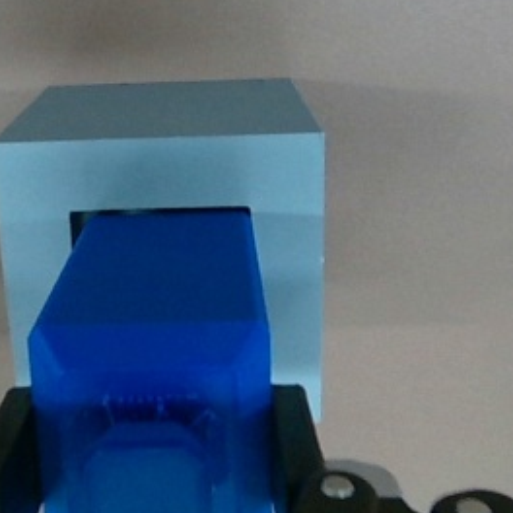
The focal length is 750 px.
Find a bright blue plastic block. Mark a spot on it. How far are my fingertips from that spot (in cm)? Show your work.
Where the fingertips would meet: at (161, 404), depth ≈ 15.5 cm
Bright blue plastic block: at (150, 335), depth ≈ 14.2 cm
Ahead = object depth - fingertip depth = 14.2 - 15.5 = -1.3 cm
Right of the fingertips ≈ -0.1 cm
Down from the fingertips ≈ -1.8 cm
Distance = sqrt(ahead^2 + right^2 + down^2) = sqrt((-1.3)^2 + (-0.1)^2 + (-1.8)^2) = 2.2 cm
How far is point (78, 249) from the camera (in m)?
0.182
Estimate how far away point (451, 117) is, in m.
0.281
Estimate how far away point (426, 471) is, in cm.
32.1
